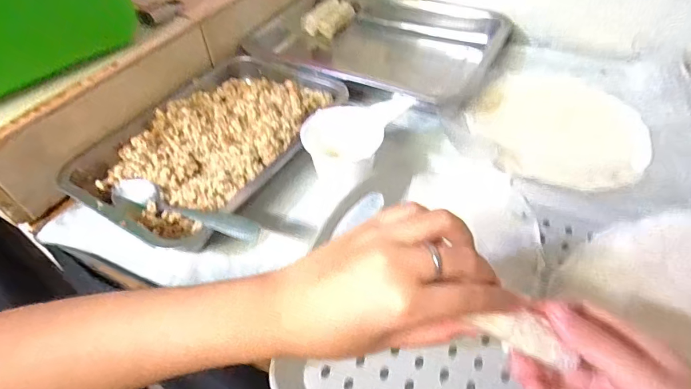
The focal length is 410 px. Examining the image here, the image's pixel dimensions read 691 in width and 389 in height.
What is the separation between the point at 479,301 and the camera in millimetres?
216

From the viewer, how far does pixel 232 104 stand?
52.0cm

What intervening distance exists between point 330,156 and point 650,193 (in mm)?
341

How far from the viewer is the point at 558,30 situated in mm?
616

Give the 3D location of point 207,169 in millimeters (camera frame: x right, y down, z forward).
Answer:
(-154, -28, 457)

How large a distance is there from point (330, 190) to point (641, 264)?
31.2cm

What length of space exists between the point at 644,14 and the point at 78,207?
0.753 m

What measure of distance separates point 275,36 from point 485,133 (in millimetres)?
357

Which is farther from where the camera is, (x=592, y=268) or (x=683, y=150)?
(x=683, y=150)

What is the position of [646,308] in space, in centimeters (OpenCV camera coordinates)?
(24.8, 9.4, 33.6)

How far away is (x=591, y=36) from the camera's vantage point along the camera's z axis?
60.0 cm

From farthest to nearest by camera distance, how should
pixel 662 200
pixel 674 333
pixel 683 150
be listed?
pixel 683 150 > pixel 662 200 > pixel 674 333

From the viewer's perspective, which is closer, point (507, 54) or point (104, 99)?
point (104, 99)

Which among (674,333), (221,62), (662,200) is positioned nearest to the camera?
(674,333)

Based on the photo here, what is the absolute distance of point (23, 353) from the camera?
24.2cm

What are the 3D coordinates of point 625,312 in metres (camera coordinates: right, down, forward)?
(0.228, 0.096, 0.333)

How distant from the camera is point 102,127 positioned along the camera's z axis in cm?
47.3

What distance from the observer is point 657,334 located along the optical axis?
31.9cm

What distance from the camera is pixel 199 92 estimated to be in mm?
541

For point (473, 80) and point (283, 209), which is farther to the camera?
point (473, 80)

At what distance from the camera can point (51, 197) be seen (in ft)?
1.464

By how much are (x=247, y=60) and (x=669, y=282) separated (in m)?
0.551

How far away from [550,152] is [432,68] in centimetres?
23.0
